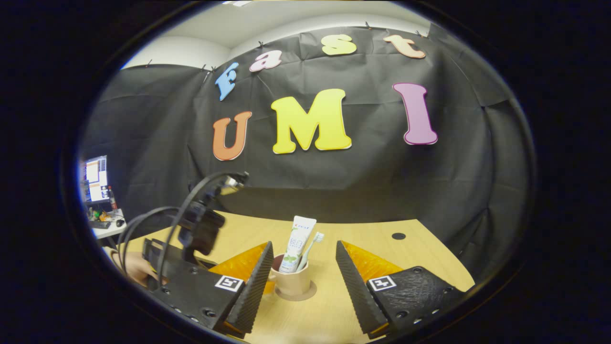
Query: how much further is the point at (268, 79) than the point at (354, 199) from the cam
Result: approximately 3.5 in
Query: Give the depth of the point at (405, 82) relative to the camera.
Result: approximately 16.4 in
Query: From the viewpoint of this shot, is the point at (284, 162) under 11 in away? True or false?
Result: false
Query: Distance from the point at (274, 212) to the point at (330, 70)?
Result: approximately 32.4 in
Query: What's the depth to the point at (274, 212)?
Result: approximately 27.1 in
